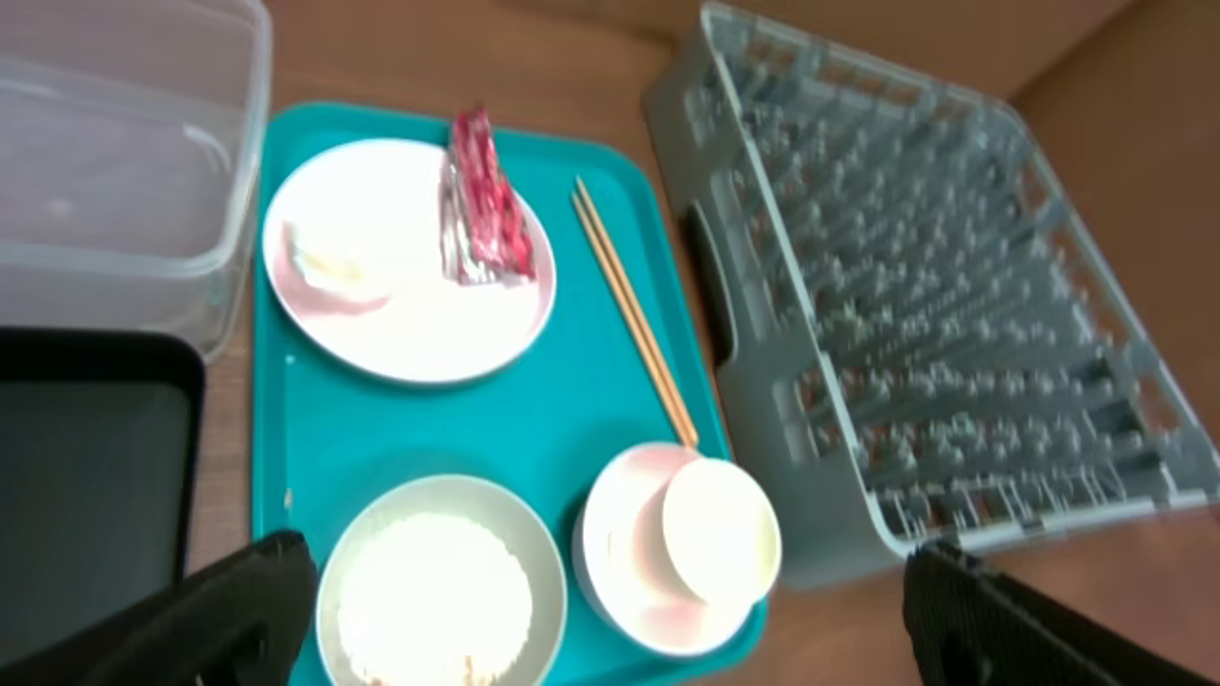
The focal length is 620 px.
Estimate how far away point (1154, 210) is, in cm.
79.0
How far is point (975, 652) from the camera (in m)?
0.078
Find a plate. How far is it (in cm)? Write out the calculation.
Position in the image: (439, 334)
Opposite edges: (280, 185), (533, 342)
Size in the image = sqrt((533 - 280)**2 + (342 - 185)**2) = 298 px
Real size ~ 18.5 cm
Depth = focal length * real size / size in the image = 620 * 18.5 / 298 = 38.5 cm
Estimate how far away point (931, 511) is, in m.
0.537
